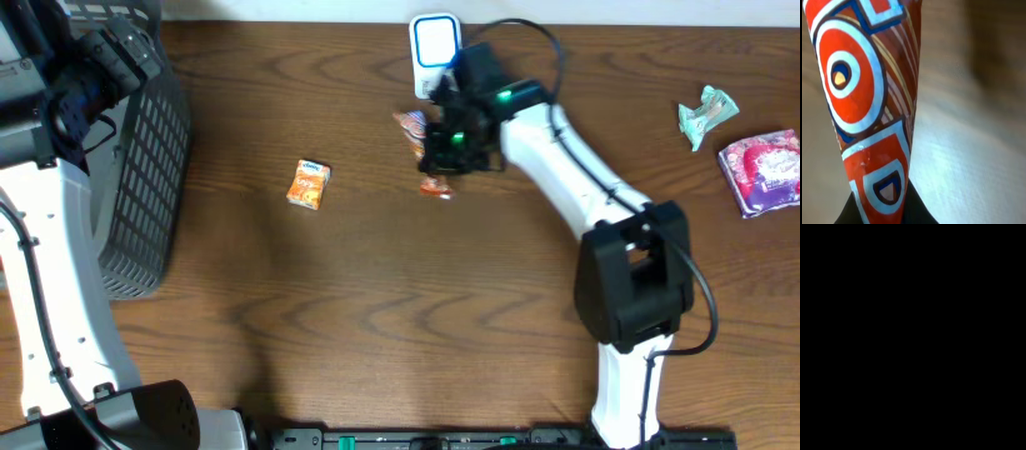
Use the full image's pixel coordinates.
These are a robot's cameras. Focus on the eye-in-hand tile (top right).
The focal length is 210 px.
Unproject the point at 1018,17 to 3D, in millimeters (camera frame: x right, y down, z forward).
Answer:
(63, -58, 142)

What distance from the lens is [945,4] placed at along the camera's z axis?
15.3cm

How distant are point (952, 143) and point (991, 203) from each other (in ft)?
0.187

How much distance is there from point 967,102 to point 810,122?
0.168m

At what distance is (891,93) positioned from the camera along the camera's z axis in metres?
0.058

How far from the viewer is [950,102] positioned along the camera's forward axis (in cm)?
17.1

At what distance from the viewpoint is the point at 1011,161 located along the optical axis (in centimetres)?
16.8

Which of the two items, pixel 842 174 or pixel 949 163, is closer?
pixel 949 163

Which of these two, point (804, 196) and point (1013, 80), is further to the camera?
point (804, 196)

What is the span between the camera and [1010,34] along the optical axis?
0.146 m

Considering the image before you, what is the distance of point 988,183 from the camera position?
178mm

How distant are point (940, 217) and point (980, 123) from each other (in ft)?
0.323

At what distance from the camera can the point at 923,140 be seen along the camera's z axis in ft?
0.610

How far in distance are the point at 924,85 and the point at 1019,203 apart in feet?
0.374

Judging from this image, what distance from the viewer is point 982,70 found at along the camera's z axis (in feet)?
0.515

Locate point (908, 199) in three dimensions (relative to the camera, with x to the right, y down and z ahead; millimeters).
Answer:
(-2, 28, 69)

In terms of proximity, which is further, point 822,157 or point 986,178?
point 822,157
